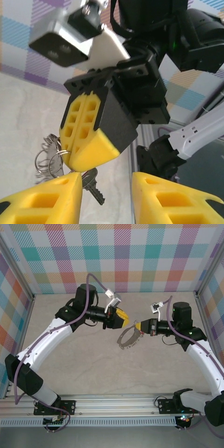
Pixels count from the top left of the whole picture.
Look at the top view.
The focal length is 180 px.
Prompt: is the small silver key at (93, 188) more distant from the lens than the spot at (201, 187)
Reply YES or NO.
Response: NO

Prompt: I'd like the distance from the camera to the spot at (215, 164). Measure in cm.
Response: 73.1 cm

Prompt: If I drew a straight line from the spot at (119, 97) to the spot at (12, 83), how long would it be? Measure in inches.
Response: 21.9 in

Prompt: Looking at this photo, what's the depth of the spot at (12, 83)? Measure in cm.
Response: 60.1 cm

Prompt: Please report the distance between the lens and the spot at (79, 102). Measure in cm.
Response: 16.7 cm

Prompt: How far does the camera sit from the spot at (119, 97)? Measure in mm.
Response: 171 mm

